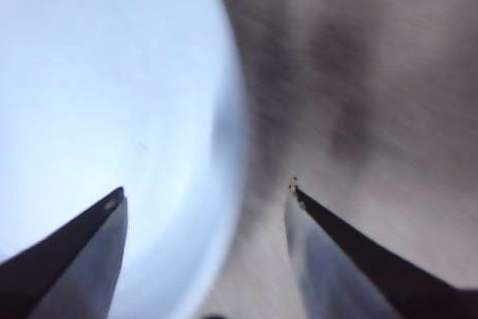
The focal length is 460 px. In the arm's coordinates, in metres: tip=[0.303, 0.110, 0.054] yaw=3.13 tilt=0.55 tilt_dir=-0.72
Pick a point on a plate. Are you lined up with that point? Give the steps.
Plate: pixel (57, 65)
Going straight down, the gripper lands at: (262, 191)
Gap right in the image ≈ -0.088 m
Gap up in the image ≈ 0.046 m
Image right, in the arm's axes = (cos(yaw), sin(yaw)) = (cos(3.13), sin(3.13)) = (-1.000, 0.012)
Image up, in the arm's axes = (-sin(yaw), cos(yaw)) = (-0.012, -1.000)
Move = gap right × image right + gap up × image up = -0.088 × (-1.000, 0.012) + 0.046 × (-0.012, -1.000) = (0.087, -0.047) m
Target = tip + move = (0.303, 0.110) + (0.087, -0.047) = (0.390, 0.063) m
Length of the move = √(0.087² + (-0.047)²) = 0.099 m
Lined up (within 0.02 m)? 0.099 ≥ 0.02, so no
